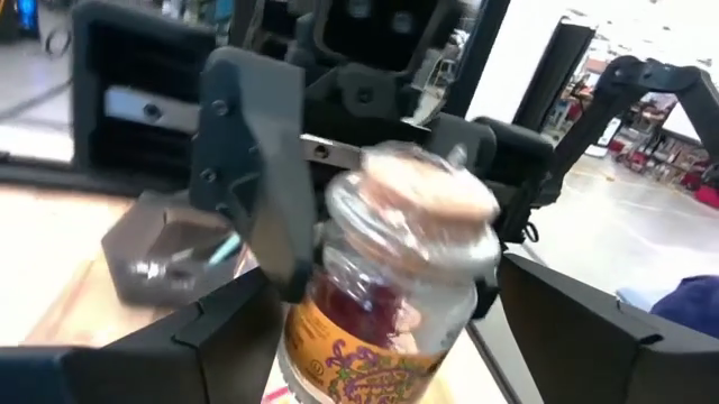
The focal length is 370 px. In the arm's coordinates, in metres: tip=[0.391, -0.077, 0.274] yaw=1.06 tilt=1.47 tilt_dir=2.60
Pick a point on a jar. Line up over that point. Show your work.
Jar: at (388, 281)
Spot straight below the gripper: below the image
Gap right in the image: about -0.008 m
Gap up in the image: about -0.026 m (measured in the arm's xy plane; from this camera angle, the point appears above the landing spot)
Image right, in the arm's axes = (cos(yaw), sin(yaw)) = (cos(1.06), sin(1.06)) = (0.489, 0.872)
Image up, in the arm's axes = (-sin(yaw), cos(yaw)) = (-0.872, 0.489)
Move = gap right * image right + gap up * image up = -0.008 * (0.489, 0.872) + (-0.026) * (-0.872, 0.489) = (0.019, -0.020) m
Target = tip + move = (0.391, -0.077) + (0.019, -0.020) = (0.410, -0.097) m
Length of the move = sqrt(0.019^2 + (-0.020)^2) = 0.028 m
Lined up to begin with (within 0.02 m)? 0.028 >= 0.02, so no
